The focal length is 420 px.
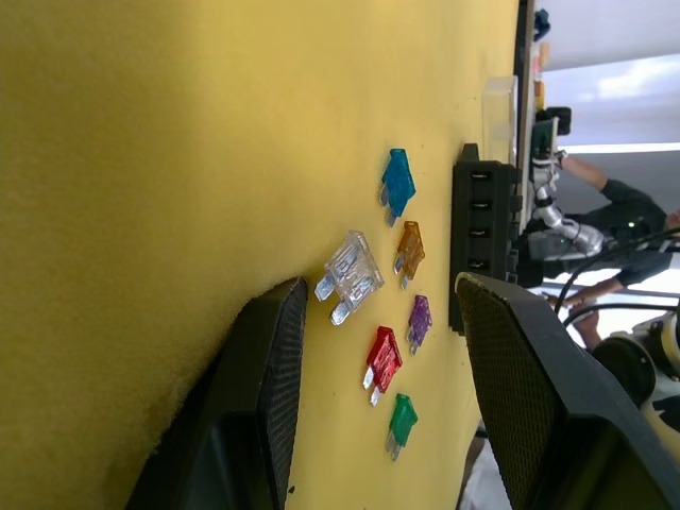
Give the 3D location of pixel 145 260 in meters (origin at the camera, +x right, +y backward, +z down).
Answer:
(-0.028, -0.060, 0.001)

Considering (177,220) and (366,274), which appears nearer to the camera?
(177,220)

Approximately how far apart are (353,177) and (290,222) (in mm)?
32

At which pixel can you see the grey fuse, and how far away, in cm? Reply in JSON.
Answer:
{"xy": [349, 275], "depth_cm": 11.1}

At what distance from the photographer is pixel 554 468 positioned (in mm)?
58

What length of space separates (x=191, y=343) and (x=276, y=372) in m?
0.015

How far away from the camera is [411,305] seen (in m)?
0.177

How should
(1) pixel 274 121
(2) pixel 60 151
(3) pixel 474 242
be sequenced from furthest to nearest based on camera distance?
(3) pixel 474 242 > (1) pixel 274 121 > (2) pixel 60 151

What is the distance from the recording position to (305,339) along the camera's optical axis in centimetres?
9.9

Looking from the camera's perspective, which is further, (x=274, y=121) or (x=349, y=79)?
(x=349, y=79)

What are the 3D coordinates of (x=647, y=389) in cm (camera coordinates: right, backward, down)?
(27.5, -36.5, 12.4)

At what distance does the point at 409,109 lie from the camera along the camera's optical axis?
154 millimetres

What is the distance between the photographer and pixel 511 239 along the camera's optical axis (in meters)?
0.234

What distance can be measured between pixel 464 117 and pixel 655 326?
28.7 centimetres

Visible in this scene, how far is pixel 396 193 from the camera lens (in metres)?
0.143

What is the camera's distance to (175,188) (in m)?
0.063

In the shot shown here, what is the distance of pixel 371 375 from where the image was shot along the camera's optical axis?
0.135m

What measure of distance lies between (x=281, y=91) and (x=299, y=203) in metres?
0.023
